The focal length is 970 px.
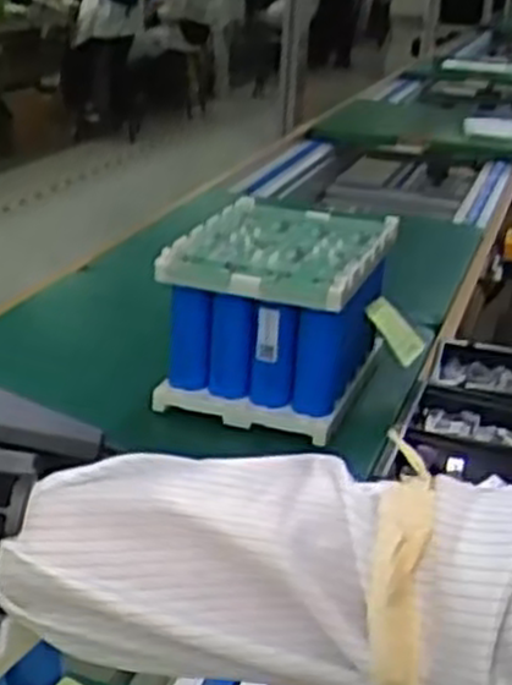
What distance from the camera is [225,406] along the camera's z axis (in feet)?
2.99

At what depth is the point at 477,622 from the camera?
35.2 centimetres

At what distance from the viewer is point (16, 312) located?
1.12 m

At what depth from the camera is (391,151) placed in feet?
7.75

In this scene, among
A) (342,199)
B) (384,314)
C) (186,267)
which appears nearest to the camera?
(186,267)

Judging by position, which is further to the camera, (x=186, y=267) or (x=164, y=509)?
(x=186, y=267)

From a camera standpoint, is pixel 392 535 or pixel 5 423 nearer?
pixel 392 535

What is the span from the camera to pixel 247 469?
16.17 inches

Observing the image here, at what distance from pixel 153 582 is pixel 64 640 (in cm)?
4.8

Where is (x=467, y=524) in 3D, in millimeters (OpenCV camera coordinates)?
(81, 69, 370)

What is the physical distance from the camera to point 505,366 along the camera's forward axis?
3.359 ft

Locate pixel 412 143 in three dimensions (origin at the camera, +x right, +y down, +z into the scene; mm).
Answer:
(372, -472, 2387)

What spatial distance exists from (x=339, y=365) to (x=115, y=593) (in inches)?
22.74

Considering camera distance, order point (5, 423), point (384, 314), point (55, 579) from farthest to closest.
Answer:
point (384, 314) > point (5, 423) > point (55, 579)

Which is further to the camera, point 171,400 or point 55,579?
point 171,400

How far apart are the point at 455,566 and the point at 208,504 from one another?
9.9 cm

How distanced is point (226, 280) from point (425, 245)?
659mm

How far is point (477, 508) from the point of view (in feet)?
1.25

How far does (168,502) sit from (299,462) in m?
0.06

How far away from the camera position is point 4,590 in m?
0.39

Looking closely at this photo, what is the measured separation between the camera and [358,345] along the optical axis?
97.2 cm

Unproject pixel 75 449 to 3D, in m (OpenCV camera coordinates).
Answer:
(-0.085, 0.050, 0.447)

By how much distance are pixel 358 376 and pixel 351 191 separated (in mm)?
1300
